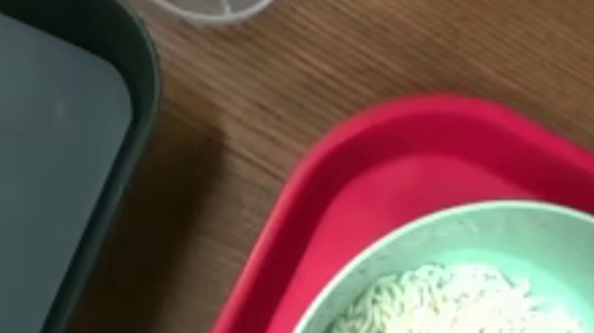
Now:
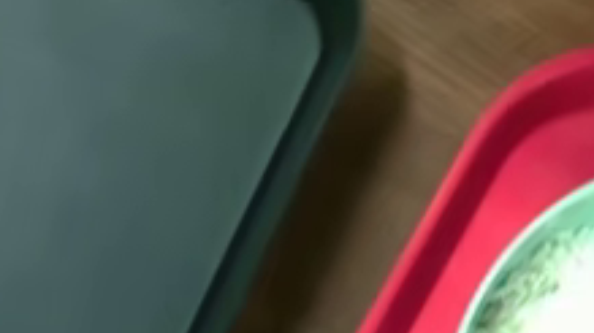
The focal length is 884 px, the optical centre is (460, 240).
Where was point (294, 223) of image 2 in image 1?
[115, 286]
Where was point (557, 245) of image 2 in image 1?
[380, 290]
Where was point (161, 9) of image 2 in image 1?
out of view
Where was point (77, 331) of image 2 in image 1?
out of view
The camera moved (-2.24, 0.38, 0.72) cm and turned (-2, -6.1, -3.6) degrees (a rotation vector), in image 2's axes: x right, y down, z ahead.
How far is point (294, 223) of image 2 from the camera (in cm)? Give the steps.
Match in image 1: (115, 286)
Lens distortion: small
Corrected for the turn = (115, 286) rotated by (2, 6.1, 3.6) degrees = (219, 236)
Disparity in x = 219 - 294 = -75 px
Pixels from centre = 219 - 460 = -241 px
Depth = (focal length · move right - pixels from centre · move ahead) / disparity = (884 · (-2.24) - (-241) · 0.72) / (-75) = (-1980.16 - (-173.52)) / (-75) = -1806.64 / (-75) = 24.1 cm
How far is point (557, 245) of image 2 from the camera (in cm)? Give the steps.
Match in image 1: (380, 290)
Lens distortion: small
Corrected for the turn = (380, 290) rotated by (2, 6.1, 3.6) degrees = (472, 257)
Disparity in x = 472 - 557 = -85 px
Pixels from centre = 472 - 460 = 12 px
Depth = (focal length · move right - pixels from centre · move ahead) / disparity = (884 · (-2.24) - 12 · 0.72) / (-85) = (-1980.16 - 8.64) / (-85) = -1988.8 / (-85) = 23.4 cm
